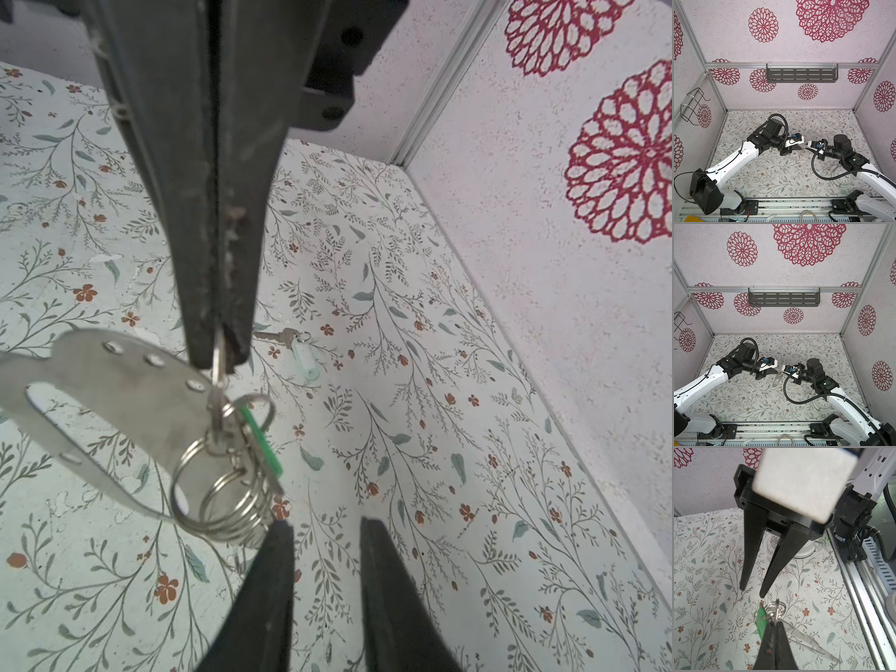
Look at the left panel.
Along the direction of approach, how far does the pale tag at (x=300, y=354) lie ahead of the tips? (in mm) approximately 292 mm
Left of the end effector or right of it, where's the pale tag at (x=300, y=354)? left
